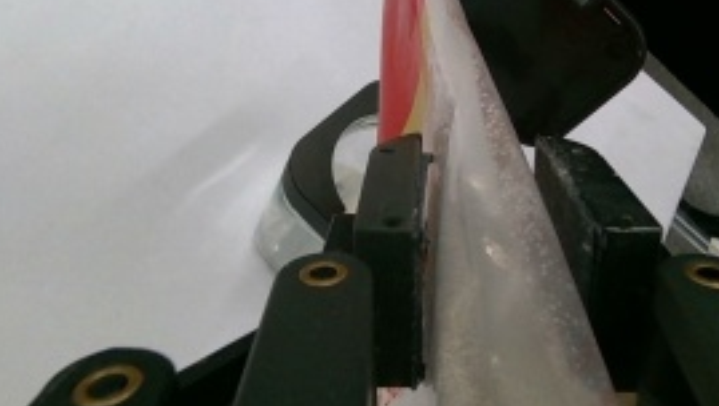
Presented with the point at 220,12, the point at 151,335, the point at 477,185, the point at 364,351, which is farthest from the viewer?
the point at 220,12

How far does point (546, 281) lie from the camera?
0.245 feet

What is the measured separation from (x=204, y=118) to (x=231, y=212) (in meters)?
0.052

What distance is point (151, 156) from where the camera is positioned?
0.287 m

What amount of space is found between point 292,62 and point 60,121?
12.0 centimetres

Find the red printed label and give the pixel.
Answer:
(402, 41)

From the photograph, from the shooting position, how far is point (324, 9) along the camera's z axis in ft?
1.155

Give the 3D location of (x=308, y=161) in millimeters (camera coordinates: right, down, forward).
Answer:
(-18, -16, 219)

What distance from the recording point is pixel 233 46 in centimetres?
32.4

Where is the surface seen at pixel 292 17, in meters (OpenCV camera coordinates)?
(-0.039, -0.110, 0.343)

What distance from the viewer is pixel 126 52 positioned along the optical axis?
0.302 meters

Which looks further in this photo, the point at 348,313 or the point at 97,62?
the point at 97,62

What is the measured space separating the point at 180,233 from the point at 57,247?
0.049 meters

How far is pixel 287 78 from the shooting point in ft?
1.071

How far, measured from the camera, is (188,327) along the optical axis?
263 mm

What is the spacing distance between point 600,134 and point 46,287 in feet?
1.089

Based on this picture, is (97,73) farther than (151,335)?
Yes

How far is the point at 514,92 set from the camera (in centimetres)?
22.6
